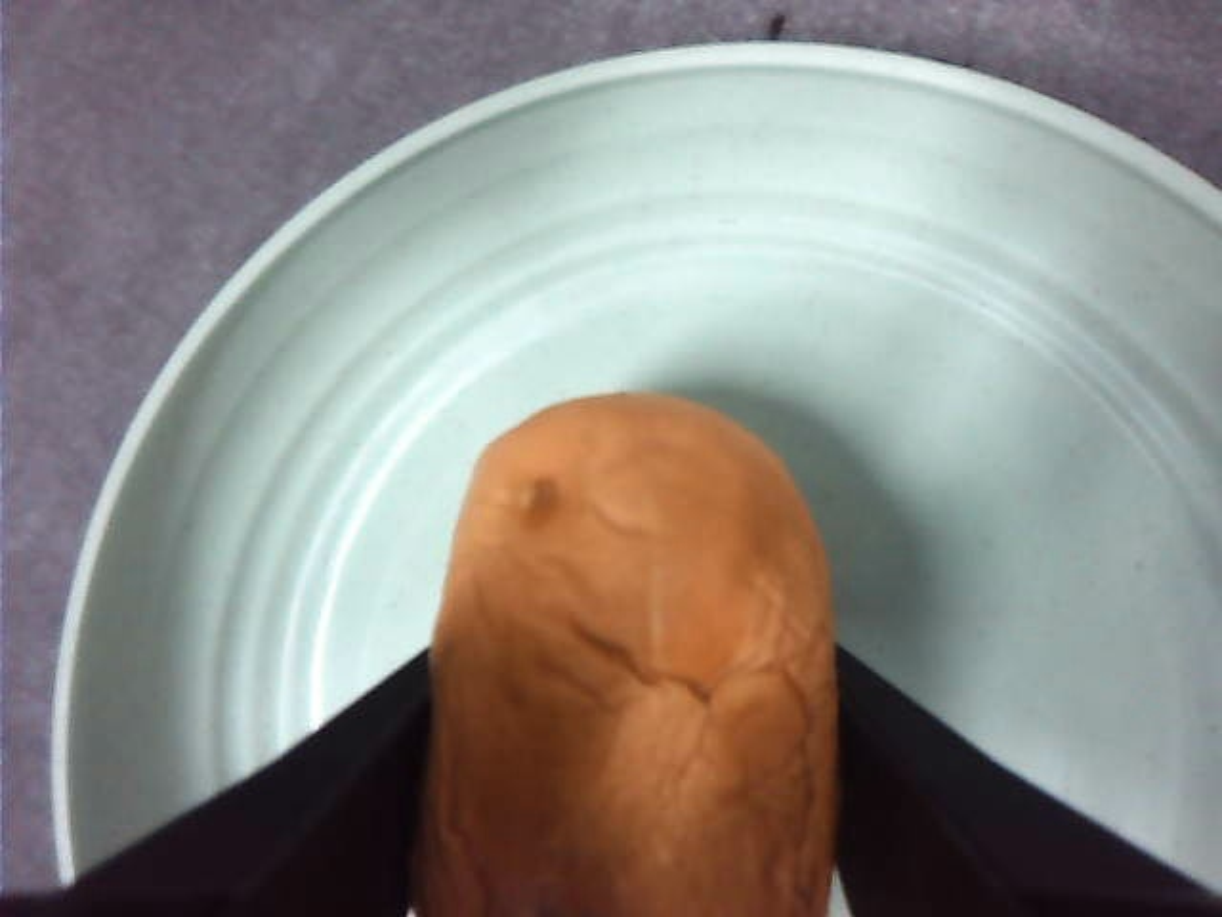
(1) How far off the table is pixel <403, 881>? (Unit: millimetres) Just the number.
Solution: 58
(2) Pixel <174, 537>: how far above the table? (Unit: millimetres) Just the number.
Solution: 19
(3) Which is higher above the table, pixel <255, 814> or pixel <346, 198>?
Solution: pixel <255, 814>
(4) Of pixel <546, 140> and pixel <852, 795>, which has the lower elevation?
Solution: pixel <546, 140>
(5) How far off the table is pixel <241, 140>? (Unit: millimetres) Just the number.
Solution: 0
